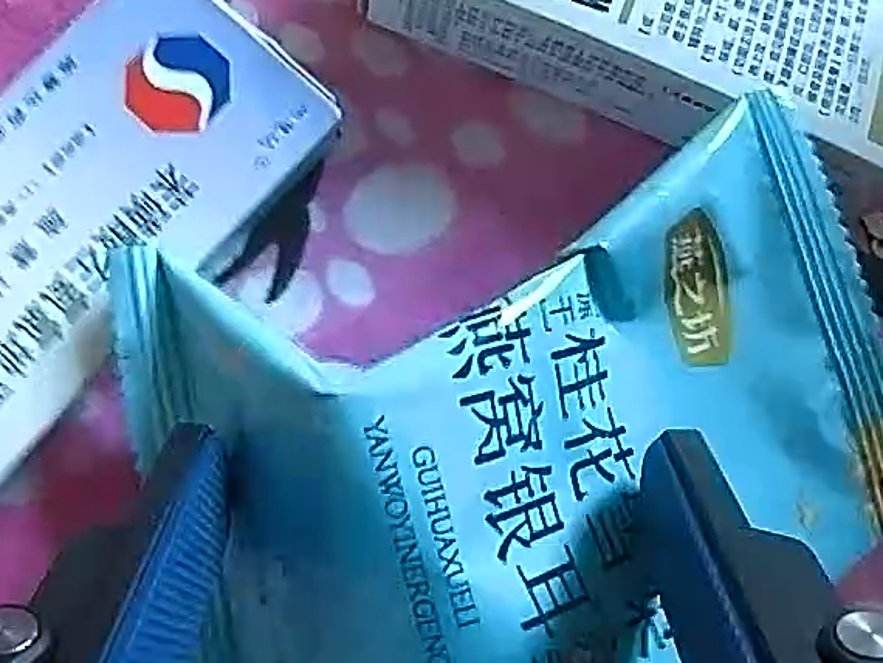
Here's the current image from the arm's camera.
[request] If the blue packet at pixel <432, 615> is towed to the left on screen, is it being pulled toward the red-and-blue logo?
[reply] yes
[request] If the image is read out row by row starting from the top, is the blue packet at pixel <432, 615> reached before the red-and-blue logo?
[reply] no
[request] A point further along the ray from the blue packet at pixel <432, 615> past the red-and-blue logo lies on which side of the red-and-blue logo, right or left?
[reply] left
